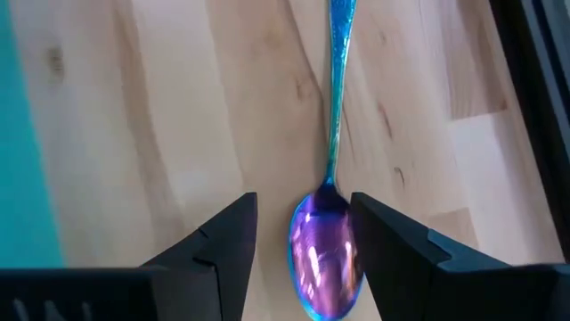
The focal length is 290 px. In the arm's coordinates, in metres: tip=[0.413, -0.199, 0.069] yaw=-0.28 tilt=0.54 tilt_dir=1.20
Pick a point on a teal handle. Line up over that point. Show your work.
Teal handle: pixel (335, 107)
Where the gripper would land: (297, 211)
Gap right in the picture ≈ 0.024 m
Gap up in the picture ≈ 0.062 m
Picture right, in the arm's axes = (cos(yaw), sin(yaw)) = (cos(-0.28), sin(-0.28)) = (0.961, -0.276)
Picture up, in the arm's axes = (-sin(yaw), cos(yaw)) = (0.276, 0.961)
Move = gap right * picture right + gap up * picture up = 0.024 * (0.961, -0.276) + 0.062 * (0.276, 0.961) = (0.040, 0.053) m
Target = tip + move = (0.413, -0.199) + (0.040, 0.053) = (0.453, -0.146) m
Length of the move = sqrt(0.040^2 + 0.053^2) = 0.066 m
Lined up to begin with (within 0.02 m)? 0.066 >= 0.02, so no
